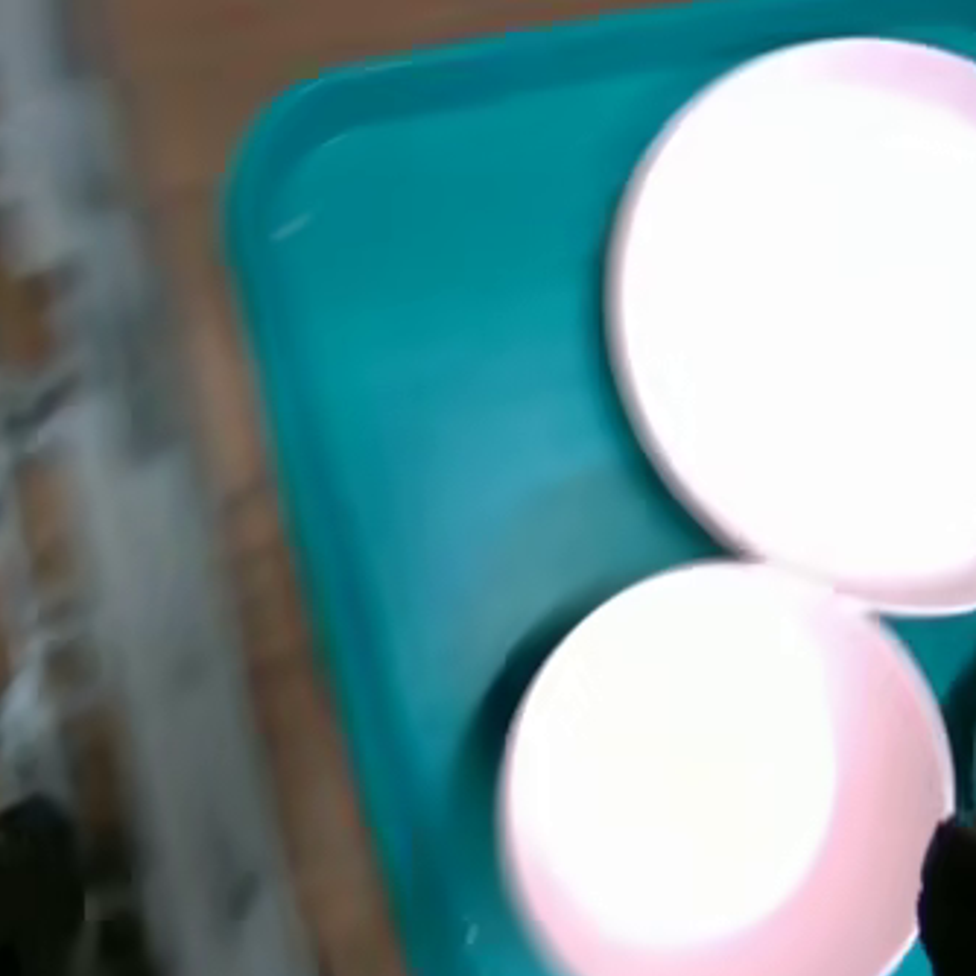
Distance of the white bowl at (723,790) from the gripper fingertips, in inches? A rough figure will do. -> 8
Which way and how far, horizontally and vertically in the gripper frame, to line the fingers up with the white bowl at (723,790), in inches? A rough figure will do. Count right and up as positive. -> (3, -5)
